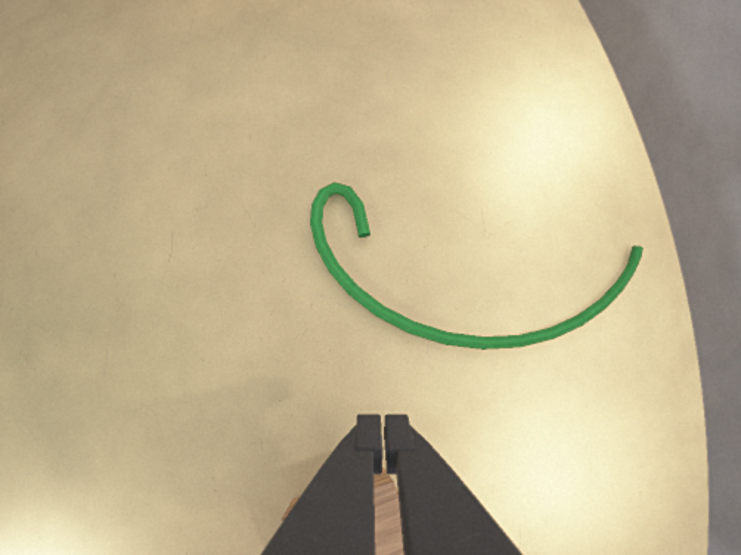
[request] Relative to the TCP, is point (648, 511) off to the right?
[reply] Yes.
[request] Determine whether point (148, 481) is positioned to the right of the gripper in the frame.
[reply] No.
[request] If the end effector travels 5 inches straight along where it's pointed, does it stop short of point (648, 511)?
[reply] No.
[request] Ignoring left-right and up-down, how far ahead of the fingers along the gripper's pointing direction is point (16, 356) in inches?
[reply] The approach-axis offset between the TCP and point (16, 356) is 2.6 inches.
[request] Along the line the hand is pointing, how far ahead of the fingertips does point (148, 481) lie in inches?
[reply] Looking down the gripper's axis, the fingertips are behind point (148, 481) by 1.9 inches.
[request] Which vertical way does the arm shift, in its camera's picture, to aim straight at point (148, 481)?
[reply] Aiming the end effector at point (148, 481) requires, in the camera image, a move down.
